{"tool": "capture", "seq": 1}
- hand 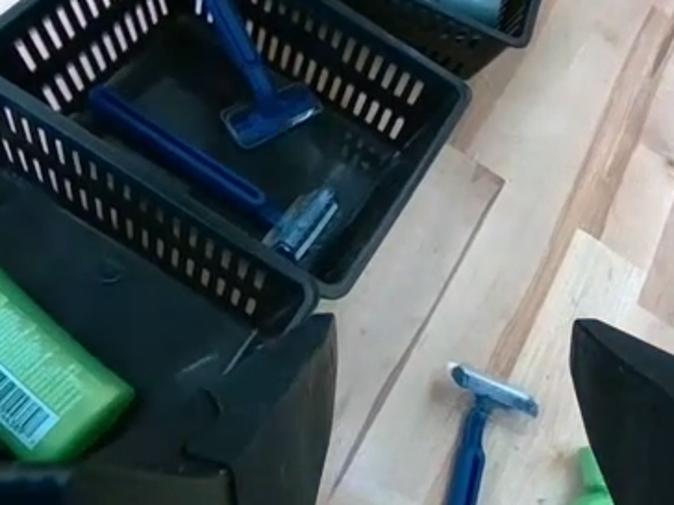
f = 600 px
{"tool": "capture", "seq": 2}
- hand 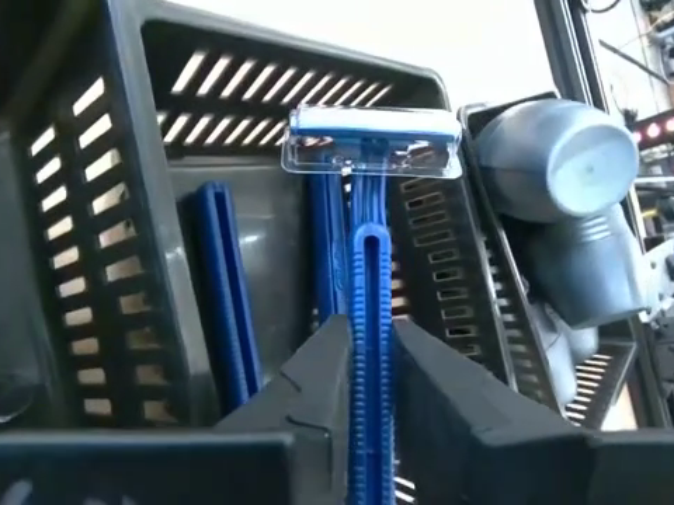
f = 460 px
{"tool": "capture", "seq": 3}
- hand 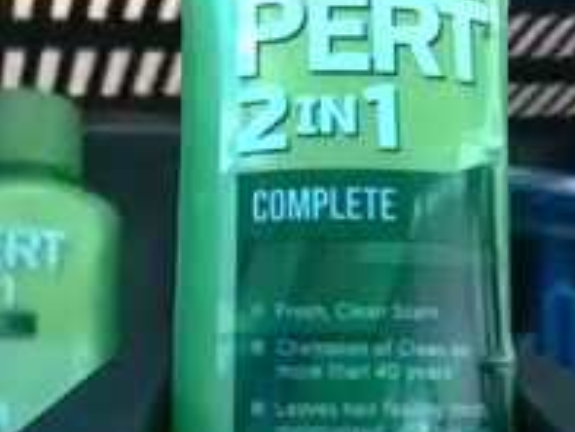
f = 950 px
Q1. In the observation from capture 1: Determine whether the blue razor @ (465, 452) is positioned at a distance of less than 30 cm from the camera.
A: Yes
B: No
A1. A

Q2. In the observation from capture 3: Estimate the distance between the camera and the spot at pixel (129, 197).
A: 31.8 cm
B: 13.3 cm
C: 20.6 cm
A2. C

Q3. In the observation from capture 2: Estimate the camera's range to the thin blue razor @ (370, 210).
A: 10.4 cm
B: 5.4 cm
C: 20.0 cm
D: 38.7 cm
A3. A

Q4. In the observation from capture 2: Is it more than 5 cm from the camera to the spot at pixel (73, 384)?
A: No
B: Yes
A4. B

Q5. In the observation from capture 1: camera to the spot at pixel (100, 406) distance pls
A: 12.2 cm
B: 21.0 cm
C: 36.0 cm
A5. B

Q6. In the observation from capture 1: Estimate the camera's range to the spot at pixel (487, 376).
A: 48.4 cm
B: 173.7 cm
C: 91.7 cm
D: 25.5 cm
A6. D

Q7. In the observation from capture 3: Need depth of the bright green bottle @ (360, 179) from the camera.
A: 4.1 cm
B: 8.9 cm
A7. B

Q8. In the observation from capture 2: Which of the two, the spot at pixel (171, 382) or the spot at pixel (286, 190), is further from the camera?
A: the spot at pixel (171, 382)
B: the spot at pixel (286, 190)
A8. B

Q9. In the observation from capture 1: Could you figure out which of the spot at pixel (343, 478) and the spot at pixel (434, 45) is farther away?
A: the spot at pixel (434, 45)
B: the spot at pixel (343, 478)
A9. A

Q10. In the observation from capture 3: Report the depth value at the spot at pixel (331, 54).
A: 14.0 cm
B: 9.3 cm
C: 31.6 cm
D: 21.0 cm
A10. B

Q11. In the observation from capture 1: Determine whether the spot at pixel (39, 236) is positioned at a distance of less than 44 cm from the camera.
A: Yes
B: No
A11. A

